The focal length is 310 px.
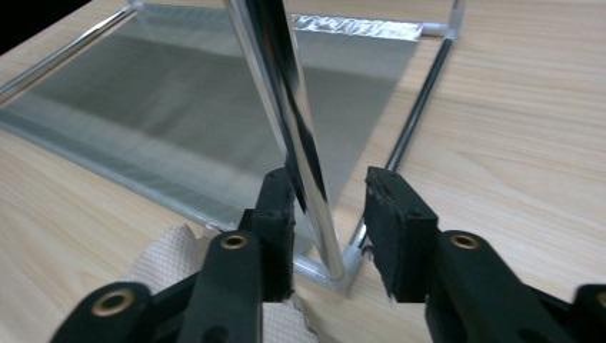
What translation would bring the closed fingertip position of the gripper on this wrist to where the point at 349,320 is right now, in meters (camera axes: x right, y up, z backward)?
(0.016, -0.074, -0.053)

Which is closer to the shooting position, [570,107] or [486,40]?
[570,107]

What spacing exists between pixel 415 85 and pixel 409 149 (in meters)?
0.07

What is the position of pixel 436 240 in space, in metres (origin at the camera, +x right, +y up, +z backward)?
(0.030, -0.016, -0.070)

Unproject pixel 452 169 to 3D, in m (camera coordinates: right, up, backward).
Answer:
(0.102, 0.001, -0.211)

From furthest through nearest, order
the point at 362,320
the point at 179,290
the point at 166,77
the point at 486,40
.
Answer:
the point at 166,77 > the point at 486,40 > the point at 362,320 > the point at 179,290

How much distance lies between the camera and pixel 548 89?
23.8 centimetres

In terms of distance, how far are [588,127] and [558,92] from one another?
0.04 m

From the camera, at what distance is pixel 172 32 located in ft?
1.36

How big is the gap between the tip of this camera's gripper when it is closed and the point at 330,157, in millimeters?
126

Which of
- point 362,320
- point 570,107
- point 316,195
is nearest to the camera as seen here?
point 316,195

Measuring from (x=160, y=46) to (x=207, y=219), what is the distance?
28.6cm

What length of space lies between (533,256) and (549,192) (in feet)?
0.15

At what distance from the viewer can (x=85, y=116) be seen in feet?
1.09

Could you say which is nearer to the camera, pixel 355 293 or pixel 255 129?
pixel 355 293

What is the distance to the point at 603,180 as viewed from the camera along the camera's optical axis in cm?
18.7

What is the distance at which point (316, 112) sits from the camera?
0.27 metres

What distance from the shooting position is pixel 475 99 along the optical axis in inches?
9.67

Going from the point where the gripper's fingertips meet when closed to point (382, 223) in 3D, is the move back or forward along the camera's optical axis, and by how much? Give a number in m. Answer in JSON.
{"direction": "back", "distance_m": 0.029}

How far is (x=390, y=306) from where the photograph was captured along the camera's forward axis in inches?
6.53

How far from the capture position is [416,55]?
29.2cm

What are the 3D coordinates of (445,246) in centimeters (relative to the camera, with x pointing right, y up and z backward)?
(3.0, -1.6, -6.6)

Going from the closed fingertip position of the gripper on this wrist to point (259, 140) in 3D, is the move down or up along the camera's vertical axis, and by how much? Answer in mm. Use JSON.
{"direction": "up", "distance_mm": 32}

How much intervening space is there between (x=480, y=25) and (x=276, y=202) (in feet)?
1.07

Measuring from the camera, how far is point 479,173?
205mm

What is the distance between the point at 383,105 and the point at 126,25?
16.50 inches
